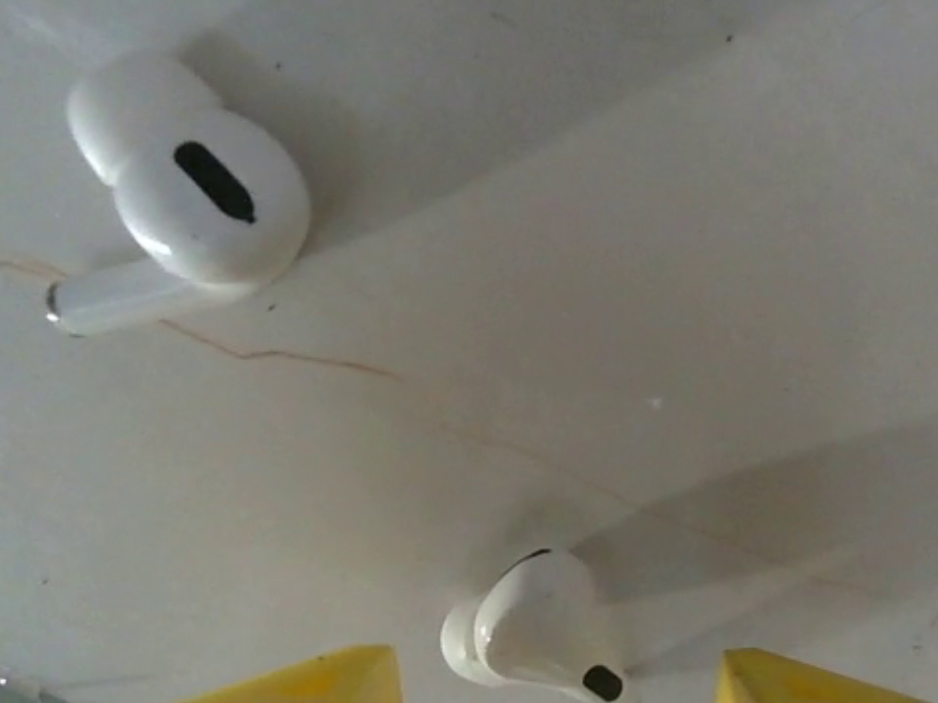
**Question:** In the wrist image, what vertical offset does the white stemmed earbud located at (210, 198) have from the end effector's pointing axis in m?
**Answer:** 0.06 up

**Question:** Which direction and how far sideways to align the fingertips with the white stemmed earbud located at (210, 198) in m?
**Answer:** 0.03 to the left

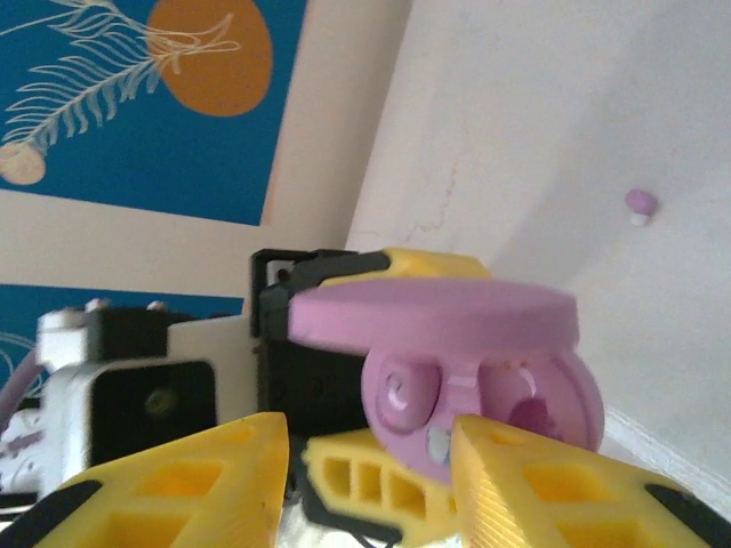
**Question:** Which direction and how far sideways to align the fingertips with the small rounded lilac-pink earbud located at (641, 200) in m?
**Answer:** 0.21 to the right

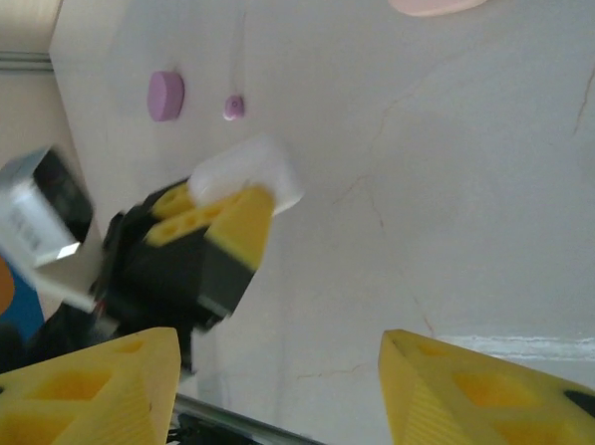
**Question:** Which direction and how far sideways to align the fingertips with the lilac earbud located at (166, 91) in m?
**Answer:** 0.12 to the left

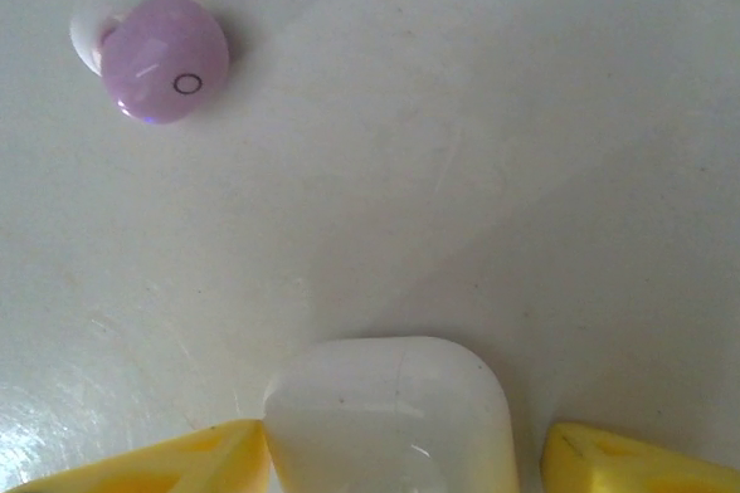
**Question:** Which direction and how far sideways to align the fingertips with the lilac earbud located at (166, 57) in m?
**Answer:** 0.04 to the left

